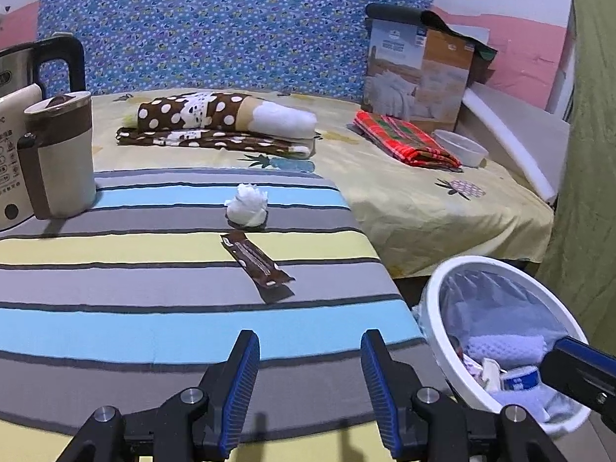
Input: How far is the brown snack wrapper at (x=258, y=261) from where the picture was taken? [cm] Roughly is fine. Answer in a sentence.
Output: The distance between the lens and the brown snack wrapper at (x=258, y=261) is 26 cm.
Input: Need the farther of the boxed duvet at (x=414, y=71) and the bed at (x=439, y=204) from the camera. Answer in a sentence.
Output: For the boxed duvet at (x=414, y=71) versus the bed at (x=439, y=204), the deeper object is the boxed duvet.
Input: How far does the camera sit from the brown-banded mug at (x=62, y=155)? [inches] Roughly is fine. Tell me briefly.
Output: The brown-banded mug at (x=62, y=155) sits 9 in from the camera.
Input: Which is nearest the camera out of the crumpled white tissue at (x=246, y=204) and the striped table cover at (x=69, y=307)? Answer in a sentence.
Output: Between the crumpled white tissue at (x=246, y=204) and the striped table cover at (x=69, y=307), the one that comes first in depth is the striped table cover.
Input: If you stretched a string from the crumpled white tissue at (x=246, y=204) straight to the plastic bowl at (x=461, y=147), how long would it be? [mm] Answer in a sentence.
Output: The distance of the crumpled white tissue at (x=246, y=204) from the plastic bowl at (x=461, y=147) is about 1000 mm.
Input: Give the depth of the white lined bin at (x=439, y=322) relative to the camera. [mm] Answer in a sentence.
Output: The distance from the camera to the white lined bin at (x=439, y=322) is 243 mm.
